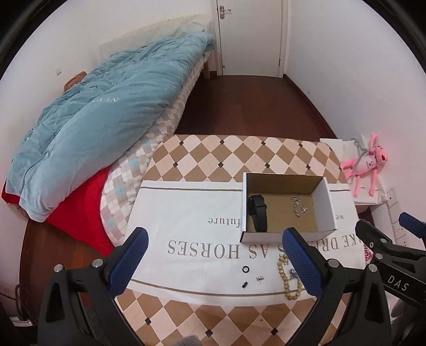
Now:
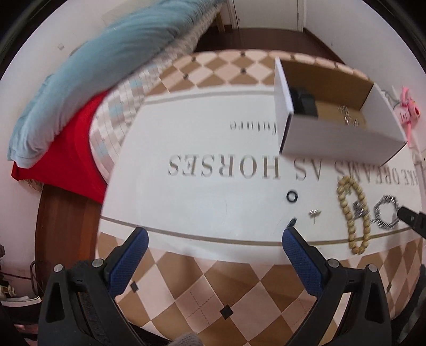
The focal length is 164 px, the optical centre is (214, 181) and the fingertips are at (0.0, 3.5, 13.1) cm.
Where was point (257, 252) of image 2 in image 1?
[224, 299]
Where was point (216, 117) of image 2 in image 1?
[199, 213]
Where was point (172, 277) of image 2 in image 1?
[174, 314]
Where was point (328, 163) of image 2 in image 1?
[273, 246]
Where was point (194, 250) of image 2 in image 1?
[187, 299]
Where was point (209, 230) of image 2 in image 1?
[195, 288]
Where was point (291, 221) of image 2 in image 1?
[244, 283]
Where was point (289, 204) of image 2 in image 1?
[244, 274]
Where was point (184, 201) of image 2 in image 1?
[180, 271]
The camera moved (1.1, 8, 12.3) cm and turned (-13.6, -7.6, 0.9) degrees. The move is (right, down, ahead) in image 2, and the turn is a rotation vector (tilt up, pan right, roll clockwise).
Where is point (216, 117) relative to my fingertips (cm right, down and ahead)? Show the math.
In image 1: (199, 213)
Lens distortion: too large to triangulate
Depth: about 23.2 cm
Right of the camera: about 0.3 cm
Down from the camera: about -9.5 cm
From the fingertips = (right, down, depth) - fingertips = (0.3, -9.5, 23.2) - (0.0, 3.5, 13.1) = (0.3, -13.0, 10.1) cm
Is that point where the fingertips would close? no
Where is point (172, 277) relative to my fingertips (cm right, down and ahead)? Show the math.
In image 1: (174, 314)
Lens distortion: too large to triangulate
Depth: about 16.0 cm
Right of the camera: about -4.8 cm
Down from the camera: about 11.1 cm
From the fingertips = (right, down, depth) - fingertips = (-4.8, 11.1, 16.0) - (0.0, 3.5, 13.1) = (-4.8, 7.6, 2.9) cm
Is that point where the fingertips would close? no
